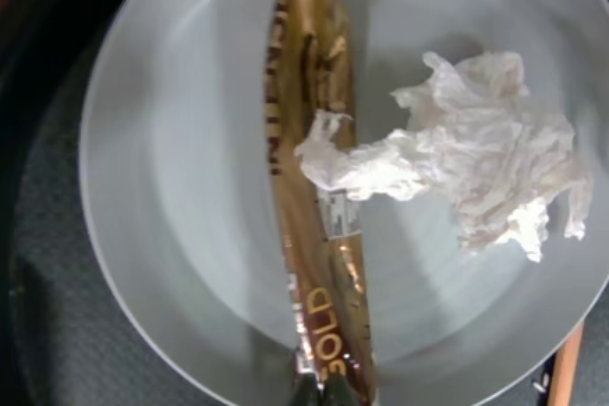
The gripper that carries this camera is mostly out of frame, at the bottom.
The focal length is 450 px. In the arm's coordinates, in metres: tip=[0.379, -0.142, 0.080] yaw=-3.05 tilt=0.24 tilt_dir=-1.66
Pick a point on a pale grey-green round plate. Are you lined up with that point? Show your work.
Pale grey-green round plate: pixel (173, 196)
Spot straight below the gripper: (315, 277)
Error right in the image ≈ -0.052 m
Error up in the image ≈ 0.033 m
Image right, in the arm's axes = (cos(yaw), sin(yaw)) = (cos(-3.05), sin(-3.05)) = (-0.996, -0.091)
Image up, in the arm's axes = (-sin(yaw), cos(yaw)) = (0.091, -0.996)
Move = error right × image right + error up × image up = -0.052 × (-0.996, -0.091) + 0.033 × (0.091, -0.996) = (0.055, -0.028) m
Goal = tip + move = (0.379, -0.142) + (0.055, -0.028) = (0.434, -0.170) m
Distance to move = √(0.055² + (-0.028)²) = 0.062 m
Lined up (within 0.02 m)? 0.062 ≥ 0.02, so no
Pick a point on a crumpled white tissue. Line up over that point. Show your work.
Crumpled white tissue: pixel (480, 154)
Spot straight below the gripper: (315, 277)
Error right in the image ≈ 0.047 m
Error up in the image ≈ 0.050 m
Image right, in the arm's axes = (cos(yaw), sin(yaw)) = (cos(-3.05), sin(-3.05)) = (-0.996, -0.091)
Image up, in the arm's axes = (-sin(yaw), cos(yaw)) = (0.091, -0.996)
Move = error right × image right + error up × image up = 0.047 × (-0.996, -0.091) + 0.050 × (0.091, -0.996) = (-0.042, -0.054) m
Goal = tip + move = (0.379, -0.142) + (-0.042, -0.054) = (0.337, -0.196) m
Distance to move = √((-0.042)² + (-0.054)²) = 0.068 m
Lined up before moving (within 0.02 m)? 0.068 ≥ 0.02, so no
